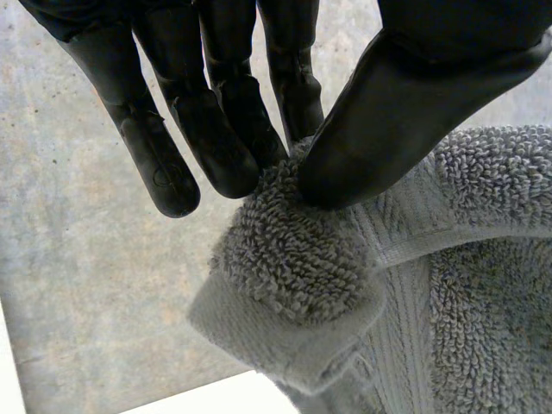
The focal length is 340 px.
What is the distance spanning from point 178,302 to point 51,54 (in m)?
0.504

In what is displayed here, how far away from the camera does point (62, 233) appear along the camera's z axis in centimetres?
59.9

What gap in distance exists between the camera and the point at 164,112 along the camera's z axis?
0.643m

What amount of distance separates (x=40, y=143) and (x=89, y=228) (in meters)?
0.172

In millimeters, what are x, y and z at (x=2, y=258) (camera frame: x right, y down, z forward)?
(-471, 83, 575)

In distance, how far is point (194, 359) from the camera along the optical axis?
2.117 feet

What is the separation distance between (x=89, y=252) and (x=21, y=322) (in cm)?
15.9

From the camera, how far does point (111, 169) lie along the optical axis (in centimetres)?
62.0

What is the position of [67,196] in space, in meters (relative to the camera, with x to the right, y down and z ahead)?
(-0.375, -0.024, 0.602)

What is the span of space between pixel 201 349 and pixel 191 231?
0.750ft

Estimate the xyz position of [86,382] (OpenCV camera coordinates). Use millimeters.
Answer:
(-340, 309, 600)

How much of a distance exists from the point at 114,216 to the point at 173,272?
15.0cm

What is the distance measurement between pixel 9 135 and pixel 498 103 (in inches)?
40.90

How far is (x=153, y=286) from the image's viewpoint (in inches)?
24.88

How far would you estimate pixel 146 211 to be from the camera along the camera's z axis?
2.075ft

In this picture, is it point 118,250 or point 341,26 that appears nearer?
point 118,250

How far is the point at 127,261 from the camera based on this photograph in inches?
24.50

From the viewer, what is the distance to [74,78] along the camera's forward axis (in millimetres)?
609

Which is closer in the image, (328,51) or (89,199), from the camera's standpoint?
(89,199)

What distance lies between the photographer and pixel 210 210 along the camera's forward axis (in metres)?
0.661
